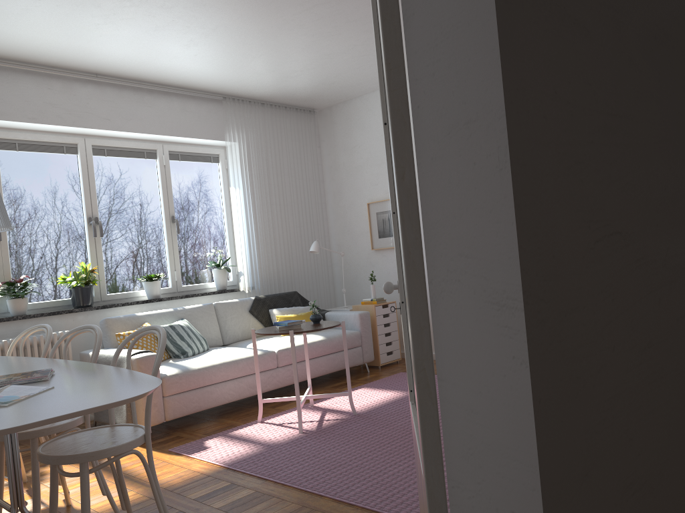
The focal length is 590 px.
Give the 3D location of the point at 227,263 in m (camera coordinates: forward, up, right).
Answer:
(6.30, 0.04, -1.22)

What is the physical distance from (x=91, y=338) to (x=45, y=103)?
196 centimetres

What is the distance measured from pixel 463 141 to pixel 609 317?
28 centimetres

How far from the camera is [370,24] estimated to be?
457 centimetres

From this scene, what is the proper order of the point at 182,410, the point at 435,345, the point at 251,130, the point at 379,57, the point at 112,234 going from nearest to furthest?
the point at 435,345 → the point at 379,57 → the point at 182,410 → the point at 112,234 → the point at 251,130

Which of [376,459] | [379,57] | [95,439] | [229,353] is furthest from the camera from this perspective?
[229,353]

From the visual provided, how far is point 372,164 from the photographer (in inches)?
257

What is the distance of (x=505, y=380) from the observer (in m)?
0.54

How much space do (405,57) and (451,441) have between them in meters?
5.29

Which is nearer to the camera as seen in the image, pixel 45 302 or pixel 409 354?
pixel 409 354

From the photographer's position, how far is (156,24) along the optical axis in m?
4.19

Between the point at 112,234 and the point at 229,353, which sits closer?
the point at 229,353

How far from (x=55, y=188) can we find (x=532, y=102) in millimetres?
5242

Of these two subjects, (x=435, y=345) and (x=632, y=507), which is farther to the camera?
(x=632, y=507)

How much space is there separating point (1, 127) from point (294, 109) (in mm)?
2986

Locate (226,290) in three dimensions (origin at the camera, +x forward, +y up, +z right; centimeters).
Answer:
(592, -23, -116)

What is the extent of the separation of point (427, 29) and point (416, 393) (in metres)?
0.36

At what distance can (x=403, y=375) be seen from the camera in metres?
5.42

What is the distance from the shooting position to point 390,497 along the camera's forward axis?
272cm

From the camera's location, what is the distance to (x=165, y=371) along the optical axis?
14.0ft

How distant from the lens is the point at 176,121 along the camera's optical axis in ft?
18.6

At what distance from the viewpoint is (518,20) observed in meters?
0.55

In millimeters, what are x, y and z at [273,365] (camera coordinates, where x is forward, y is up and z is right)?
(4881, -809, -564)
